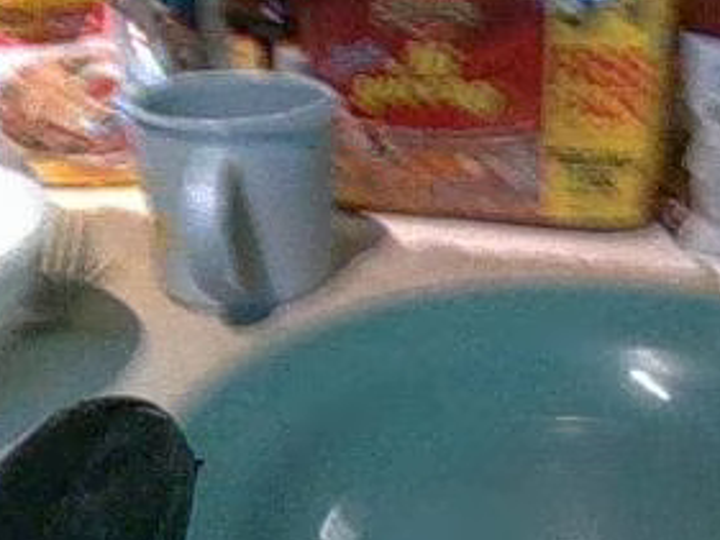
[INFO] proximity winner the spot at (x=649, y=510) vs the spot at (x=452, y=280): The spot at (x=649, y=510).
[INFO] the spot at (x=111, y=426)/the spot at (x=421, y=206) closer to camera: The spot at (x=111, y=426).
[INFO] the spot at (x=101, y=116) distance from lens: 21.6 inches.
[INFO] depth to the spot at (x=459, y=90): 18.9 inches.
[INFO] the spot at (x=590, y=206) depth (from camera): 18.8 inches.
